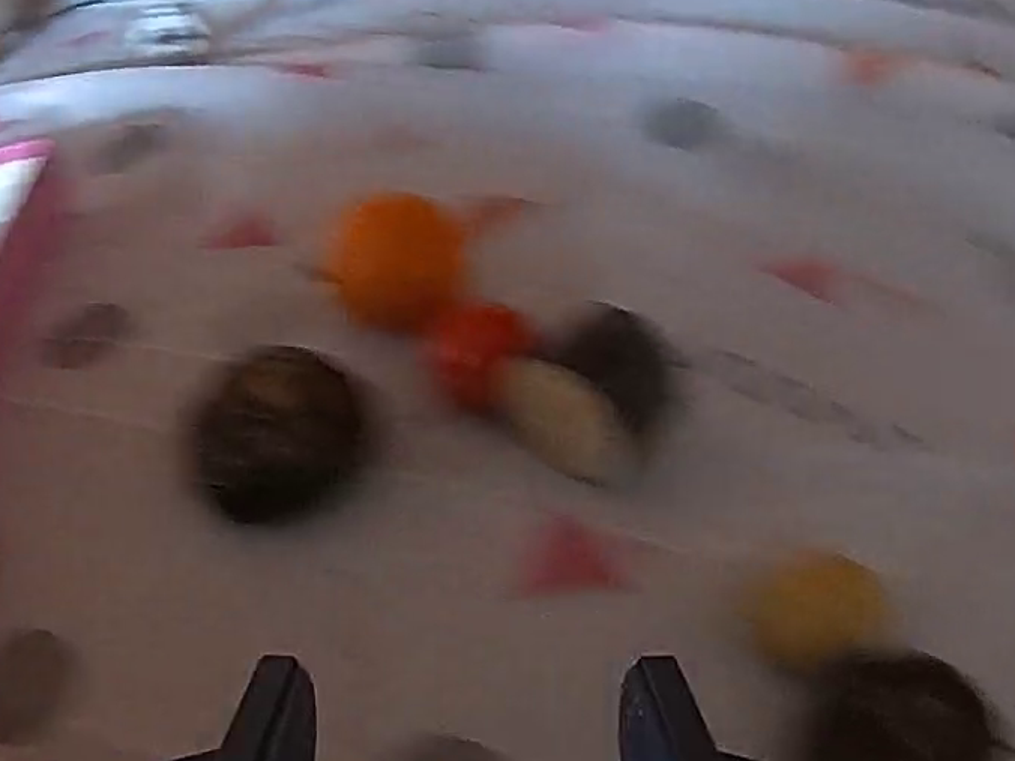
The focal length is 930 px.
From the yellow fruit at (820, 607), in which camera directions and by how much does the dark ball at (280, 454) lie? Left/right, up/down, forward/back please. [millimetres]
114 left, 30 up, 35 forward

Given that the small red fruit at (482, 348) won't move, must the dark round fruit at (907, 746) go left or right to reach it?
left

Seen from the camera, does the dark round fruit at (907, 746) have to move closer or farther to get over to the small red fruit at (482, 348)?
farther

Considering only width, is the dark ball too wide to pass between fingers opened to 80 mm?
no

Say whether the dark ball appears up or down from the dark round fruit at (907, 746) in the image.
up

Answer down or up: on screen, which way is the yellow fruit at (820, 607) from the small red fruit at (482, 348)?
down

